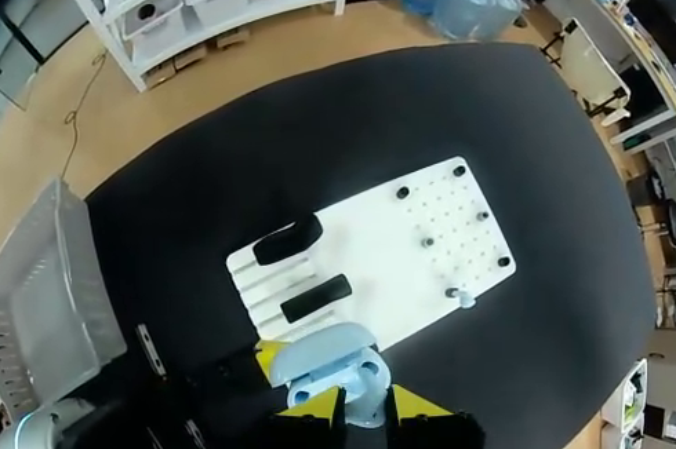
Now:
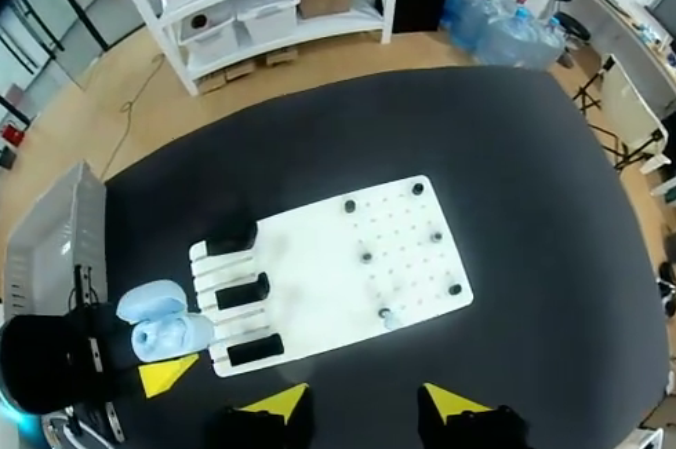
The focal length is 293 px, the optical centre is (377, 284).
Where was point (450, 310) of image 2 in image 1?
[500, 281]
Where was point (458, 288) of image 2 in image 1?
[506, 260]
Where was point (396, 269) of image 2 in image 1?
[453, 249]
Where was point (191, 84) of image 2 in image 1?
[138, 80]
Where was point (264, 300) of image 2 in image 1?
[335, 301]
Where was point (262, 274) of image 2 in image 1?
[339, 274]
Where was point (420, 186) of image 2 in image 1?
[461, 168]
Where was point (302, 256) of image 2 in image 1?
[364, 249]
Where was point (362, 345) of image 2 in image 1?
[431, 327]
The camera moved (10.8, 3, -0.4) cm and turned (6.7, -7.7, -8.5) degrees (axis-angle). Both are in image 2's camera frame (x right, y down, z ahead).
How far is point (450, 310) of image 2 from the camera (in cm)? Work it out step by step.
Same point in image 1: (500, 281)
Lens distortion: too large to triangulate
Depth ≈ 30.5 cm
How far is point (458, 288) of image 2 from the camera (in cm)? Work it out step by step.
Same point in image 1: (506, 260)
Lens distortion: too large to triangulate
Depth ≈ 30.1 cm
